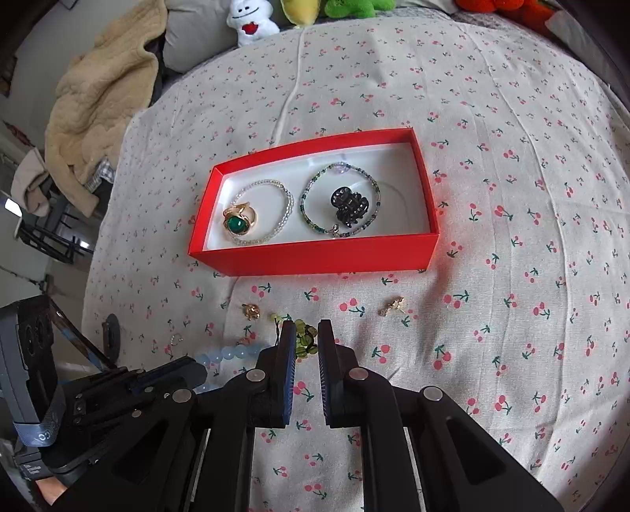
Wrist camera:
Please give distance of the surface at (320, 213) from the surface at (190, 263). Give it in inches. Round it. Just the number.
6
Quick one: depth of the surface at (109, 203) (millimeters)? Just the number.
499
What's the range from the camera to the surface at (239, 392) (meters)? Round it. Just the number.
0.07
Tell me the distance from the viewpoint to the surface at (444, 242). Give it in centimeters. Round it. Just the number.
16
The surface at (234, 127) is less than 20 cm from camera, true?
No.
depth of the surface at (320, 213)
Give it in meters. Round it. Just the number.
0.17
